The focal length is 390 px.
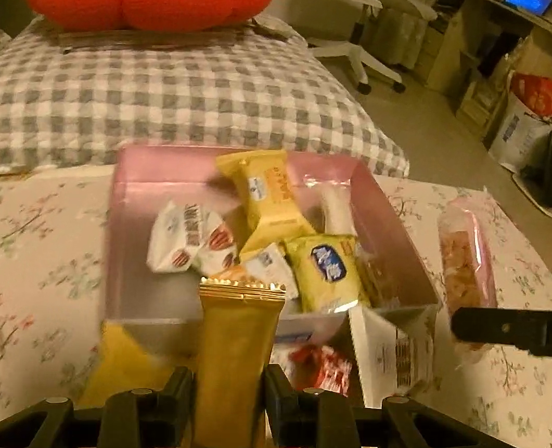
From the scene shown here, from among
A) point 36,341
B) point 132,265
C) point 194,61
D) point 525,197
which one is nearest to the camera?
point 36,341

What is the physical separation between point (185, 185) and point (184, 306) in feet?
0.478

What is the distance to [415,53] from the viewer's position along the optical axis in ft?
6.930

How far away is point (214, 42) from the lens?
0.531 metres

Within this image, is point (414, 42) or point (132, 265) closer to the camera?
point (132, 265)

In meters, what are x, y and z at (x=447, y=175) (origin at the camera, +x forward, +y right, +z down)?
(1.368, 0.650, -0.198)

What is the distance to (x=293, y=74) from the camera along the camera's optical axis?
49.7cm

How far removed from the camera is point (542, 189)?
1445 mm

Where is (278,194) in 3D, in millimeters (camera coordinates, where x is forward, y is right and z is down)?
(328, 2, -25)

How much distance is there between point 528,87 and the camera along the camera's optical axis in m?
1.376

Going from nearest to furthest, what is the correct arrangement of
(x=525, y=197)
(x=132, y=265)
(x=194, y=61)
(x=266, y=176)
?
(x=132, y=265), (x=266, y=176), (x=194, y=61), (x=525, y=197)

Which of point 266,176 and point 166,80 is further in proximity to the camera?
point 166,80

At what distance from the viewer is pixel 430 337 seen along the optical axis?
244 mm

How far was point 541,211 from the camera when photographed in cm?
140.5

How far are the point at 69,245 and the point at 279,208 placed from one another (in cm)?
18.0

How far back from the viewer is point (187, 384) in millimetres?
115

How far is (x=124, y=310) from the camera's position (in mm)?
266

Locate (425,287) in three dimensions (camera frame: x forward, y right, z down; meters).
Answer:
(0.304, 0.125, 0.049)

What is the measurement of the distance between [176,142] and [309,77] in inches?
8.39

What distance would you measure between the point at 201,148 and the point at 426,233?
0.269m

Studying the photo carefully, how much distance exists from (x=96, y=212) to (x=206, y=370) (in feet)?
0.853

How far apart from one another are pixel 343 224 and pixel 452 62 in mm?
2217

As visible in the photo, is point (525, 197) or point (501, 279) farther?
point (525, 197)
